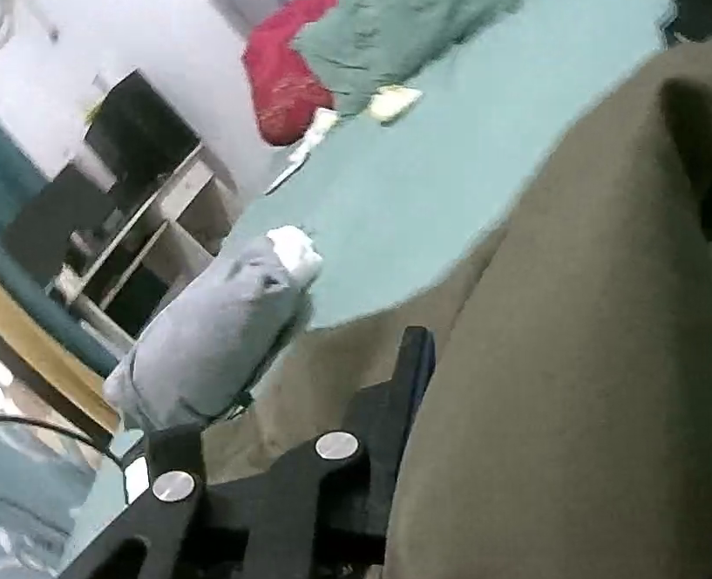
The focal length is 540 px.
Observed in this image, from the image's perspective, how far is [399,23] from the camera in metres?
1.130

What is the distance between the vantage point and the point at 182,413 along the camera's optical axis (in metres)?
0.638

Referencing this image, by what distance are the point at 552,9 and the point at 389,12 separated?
1.549 feet

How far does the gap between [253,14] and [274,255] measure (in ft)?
4.974

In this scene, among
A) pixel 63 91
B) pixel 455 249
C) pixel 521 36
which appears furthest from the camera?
pixel 63 91

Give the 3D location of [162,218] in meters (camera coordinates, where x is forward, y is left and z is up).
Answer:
(2.007, 0.770, 0.251)

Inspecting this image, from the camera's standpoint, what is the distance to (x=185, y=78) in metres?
2.098

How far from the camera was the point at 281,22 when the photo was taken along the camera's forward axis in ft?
5.273

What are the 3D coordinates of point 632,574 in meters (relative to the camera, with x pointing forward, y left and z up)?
(0.052, -0.030, -0.036)

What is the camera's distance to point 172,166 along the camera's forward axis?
205.6 cm

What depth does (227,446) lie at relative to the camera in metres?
0.477

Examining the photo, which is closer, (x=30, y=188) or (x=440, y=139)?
(x=440, y=139)

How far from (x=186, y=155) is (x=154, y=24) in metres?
0.579

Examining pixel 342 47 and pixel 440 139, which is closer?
pixel 440 139

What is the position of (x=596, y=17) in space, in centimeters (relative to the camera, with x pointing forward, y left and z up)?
(60.3, -31.5, 36.5)

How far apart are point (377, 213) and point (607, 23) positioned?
398 millimetres

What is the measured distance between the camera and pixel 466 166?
598mm

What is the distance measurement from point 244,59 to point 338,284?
1.354 m

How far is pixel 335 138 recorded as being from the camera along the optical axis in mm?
1326

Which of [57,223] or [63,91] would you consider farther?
[63,91]

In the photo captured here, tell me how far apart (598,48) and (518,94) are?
4.84 inches

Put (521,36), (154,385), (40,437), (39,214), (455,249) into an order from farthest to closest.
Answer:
(39,214) → (40,437) → (521,36) → (154,385) → (455,249)

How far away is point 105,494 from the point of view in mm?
770
